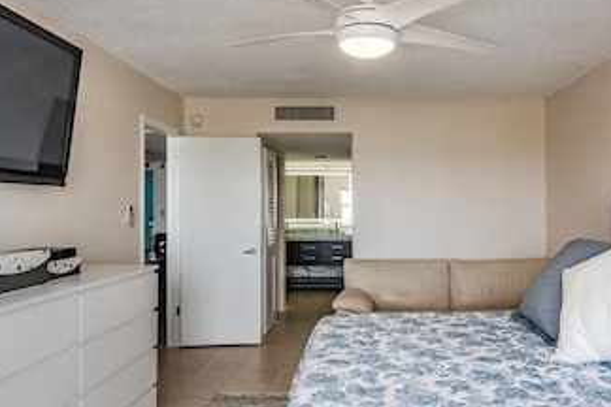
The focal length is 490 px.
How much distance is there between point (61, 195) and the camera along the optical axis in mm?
3075

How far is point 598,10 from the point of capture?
2.49m

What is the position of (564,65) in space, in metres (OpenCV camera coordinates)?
(2.01, -1.07, 3.50)

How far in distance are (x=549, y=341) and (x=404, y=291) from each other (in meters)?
1.81

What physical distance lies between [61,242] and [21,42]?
3.97 feet

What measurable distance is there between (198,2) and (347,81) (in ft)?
5.86

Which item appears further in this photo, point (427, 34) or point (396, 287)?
point (396, 287)

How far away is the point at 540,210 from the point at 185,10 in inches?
147

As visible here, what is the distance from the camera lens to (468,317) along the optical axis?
2653 mm

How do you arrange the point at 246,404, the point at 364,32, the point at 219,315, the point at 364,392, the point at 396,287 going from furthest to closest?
the point at 219,315 > the point at 396,287 > the point at 246,404 > the point at 364,32 > the point at 364,392

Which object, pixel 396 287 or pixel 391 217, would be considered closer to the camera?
pixel 396 287

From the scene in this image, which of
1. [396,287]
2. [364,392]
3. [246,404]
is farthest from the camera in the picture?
[396,287]

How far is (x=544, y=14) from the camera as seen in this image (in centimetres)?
258

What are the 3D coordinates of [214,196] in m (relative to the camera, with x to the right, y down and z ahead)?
(-0.82, -0.06, 4.79)

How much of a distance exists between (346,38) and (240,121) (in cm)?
315

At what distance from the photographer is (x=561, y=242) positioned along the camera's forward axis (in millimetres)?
4228

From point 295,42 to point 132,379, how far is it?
2.23m

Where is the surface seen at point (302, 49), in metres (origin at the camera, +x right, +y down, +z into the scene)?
(0.01, -1.06, 3.42)

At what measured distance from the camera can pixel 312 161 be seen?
8.12 metres

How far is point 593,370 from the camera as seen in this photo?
1.68 meters

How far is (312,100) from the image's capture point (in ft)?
16.2

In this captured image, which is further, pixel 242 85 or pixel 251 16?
pixel 242 85

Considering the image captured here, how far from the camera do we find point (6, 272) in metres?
2.02
